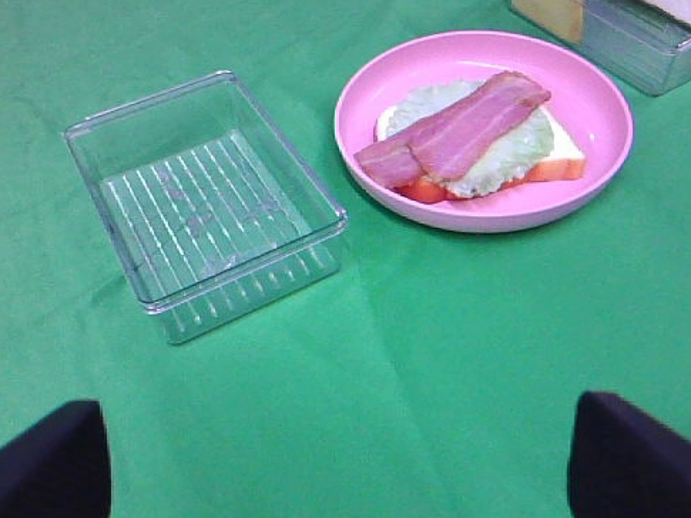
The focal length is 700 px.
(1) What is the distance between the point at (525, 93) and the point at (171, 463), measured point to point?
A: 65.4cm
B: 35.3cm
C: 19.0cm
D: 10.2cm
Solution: B
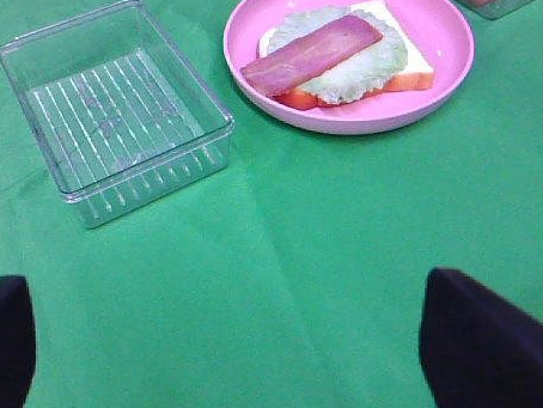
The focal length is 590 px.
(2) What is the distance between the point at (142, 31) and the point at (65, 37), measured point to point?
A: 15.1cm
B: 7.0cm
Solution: B
